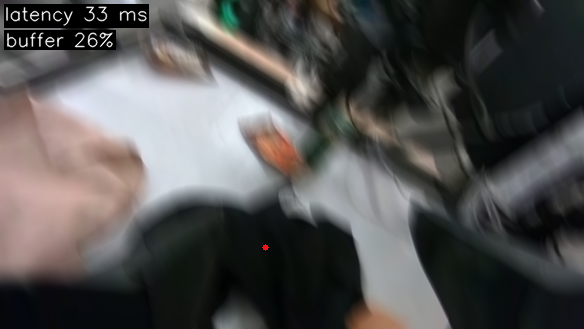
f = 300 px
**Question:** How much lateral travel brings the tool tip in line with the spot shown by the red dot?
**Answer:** Looks like 4.3 centimeters left.

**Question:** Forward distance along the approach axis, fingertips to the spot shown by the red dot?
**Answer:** Looks like 18.4 centimeters.

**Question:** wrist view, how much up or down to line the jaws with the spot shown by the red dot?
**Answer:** The spot shown by the red dot is 14.2 centimeters down.

